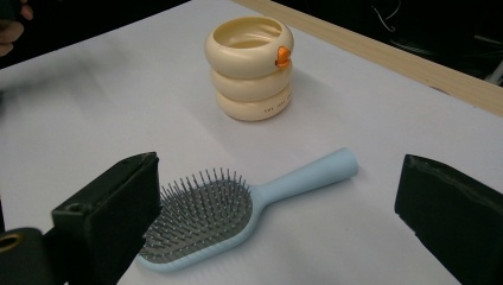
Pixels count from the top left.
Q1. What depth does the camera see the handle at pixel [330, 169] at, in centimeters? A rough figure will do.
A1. roughly 25 centimeters

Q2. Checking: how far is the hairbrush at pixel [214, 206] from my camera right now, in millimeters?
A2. roughly 236 millimeters

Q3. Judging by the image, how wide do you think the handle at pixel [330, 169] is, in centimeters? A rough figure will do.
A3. roughly 2 centimeters

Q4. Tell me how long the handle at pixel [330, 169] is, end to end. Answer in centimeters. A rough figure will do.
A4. roughly 10 centimeters

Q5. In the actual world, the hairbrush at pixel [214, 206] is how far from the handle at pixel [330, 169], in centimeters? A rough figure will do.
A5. roughly 12 centimeters

